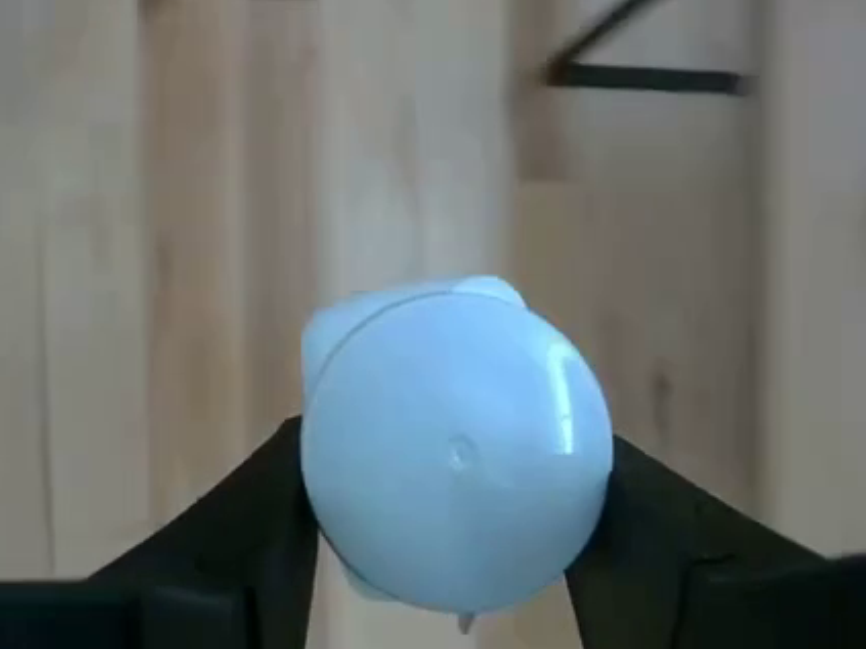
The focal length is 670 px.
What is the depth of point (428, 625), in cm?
32.5
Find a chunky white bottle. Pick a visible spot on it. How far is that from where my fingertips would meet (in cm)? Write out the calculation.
Where the fingertips would meet: at (422, 451), depth ~ 10.9 cm
Chunky white bottle: at (457, 437), depth ~ 8.6 cm
Forward = object depth - fingertip depth = 8.6 - 10.9 = -2.3 cm
Right of the fingertips ~ 0.2 cm
Down from the fingertips ~ -0.6 cm
Straight-line distance = sqrt(forward**2 + right**2 + down**2) = sqrt((-2.3)**2 + 0.2**2 + (-0.6)**2) = 2.4 cm
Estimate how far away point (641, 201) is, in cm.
33.7
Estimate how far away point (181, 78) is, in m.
0.304
